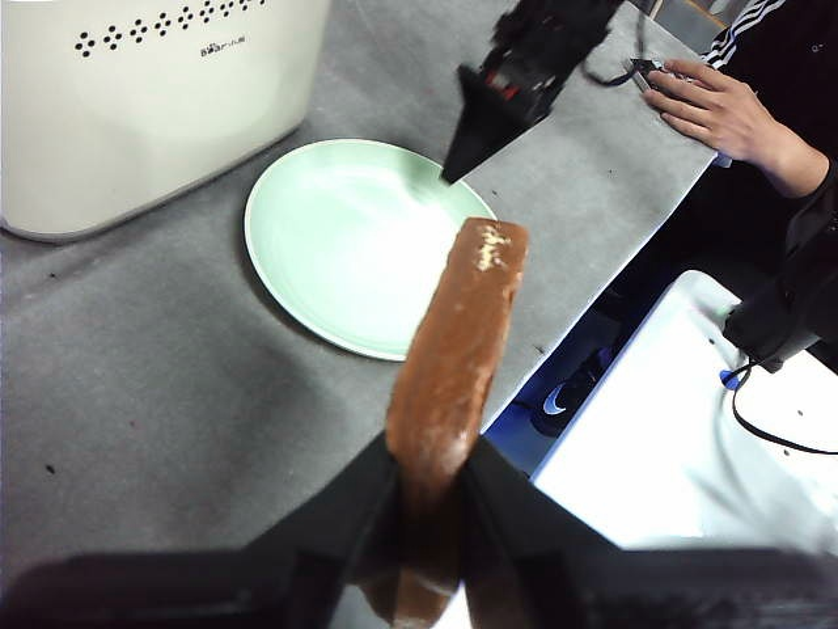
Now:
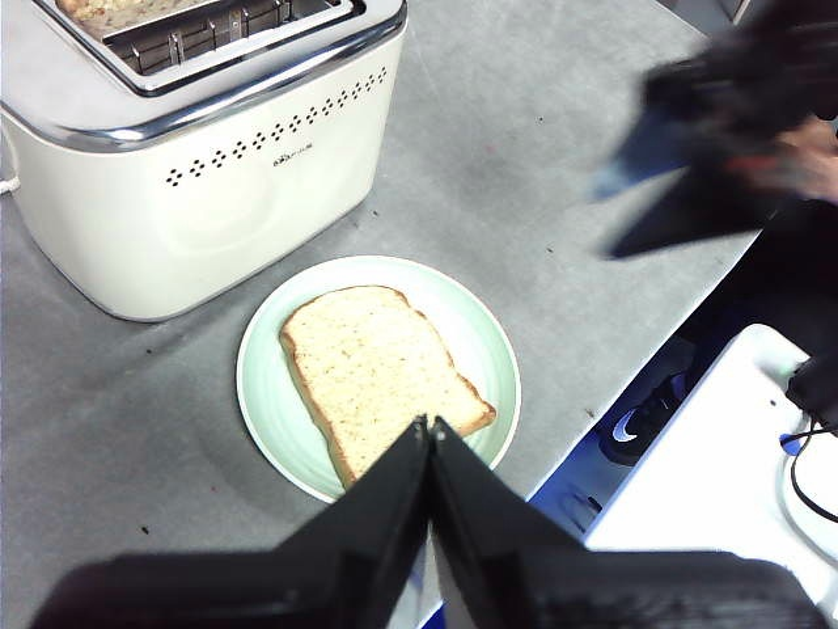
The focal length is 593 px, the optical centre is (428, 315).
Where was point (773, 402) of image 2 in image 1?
[711, 341]
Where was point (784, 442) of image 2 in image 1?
[727, 379]
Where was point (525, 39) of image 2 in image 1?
out of view
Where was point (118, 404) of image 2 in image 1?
[15, 331]
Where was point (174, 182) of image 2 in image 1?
[85, 51]
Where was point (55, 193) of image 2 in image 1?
out of view
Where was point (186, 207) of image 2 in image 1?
[99, 89]
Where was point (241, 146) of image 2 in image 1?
[165, 19]
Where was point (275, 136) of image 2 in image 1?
[204, 17]
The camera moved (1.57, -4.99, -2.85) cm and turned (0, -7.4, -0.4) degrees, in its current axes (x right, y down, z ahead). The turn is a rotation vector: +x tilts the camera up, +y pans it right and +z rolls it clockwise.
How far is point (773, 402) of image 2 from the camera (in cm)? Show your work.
Same point in image 1: (711, 341)
Lens distortion: small
Without the rotation = (711, 341) rotated by (0, 7.4, 0.4) degrees = (812, 345)
Parallax in y = 345 − 402 = -57 px
Pixels from centre = 345 − 315 = 30 px
Depth = (focal length × move down − pixels from centre × move ahead) / parallax = (593 × (-4.99) − 30 × (-2.85)) / (-57) = (-2959.07 − (-85.5)) / (-57) = -2873.57 / (-57) = 50.4 cm
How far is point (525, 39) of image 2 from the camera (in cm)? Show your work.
Same point in image 1: out of view, so can't triangulate
Estimated depth ≈ 73.2 cm
